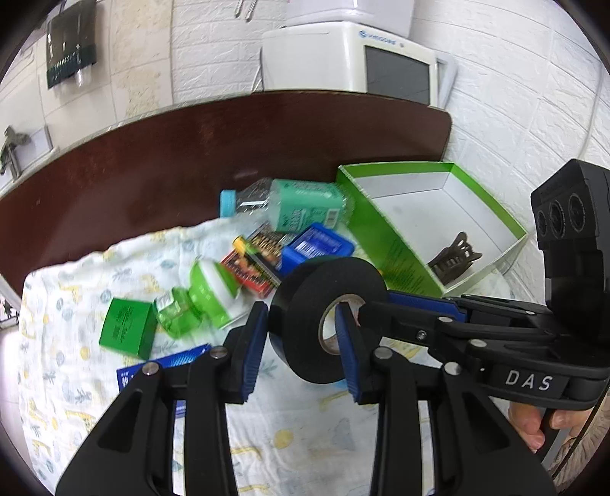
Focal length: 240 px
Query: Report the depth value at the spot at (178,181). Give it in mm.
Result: 216 millimeters.
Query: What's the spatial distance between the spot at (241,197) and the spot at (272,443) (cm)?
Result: 23.4 centimeters.
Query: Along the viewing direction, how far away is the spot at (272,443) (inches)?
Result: 5.4 inches.
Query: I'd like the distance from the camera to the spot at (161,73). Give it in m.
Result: 0.417 meters.
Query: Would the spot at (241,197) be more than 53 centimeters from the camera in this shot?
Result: No.
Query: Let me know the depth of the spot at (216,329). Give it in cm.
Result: 20.2 centimeters.
